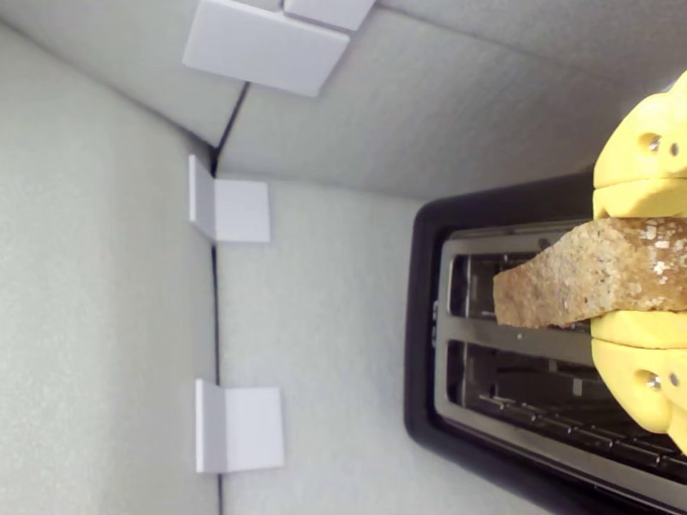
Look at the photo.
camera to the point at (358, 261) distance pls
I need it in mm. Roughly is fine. Looks like 630 mm.
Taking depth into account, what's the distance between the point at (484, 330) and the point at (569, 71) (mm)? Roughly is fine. Around 266 mm.
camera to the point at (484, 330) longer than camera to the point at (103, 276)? Yes
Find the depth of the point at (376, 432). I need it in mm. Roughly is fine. Close to 546 mm.
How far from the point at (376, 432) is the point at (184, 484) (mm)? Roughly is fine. Around 216 mm, point to point.
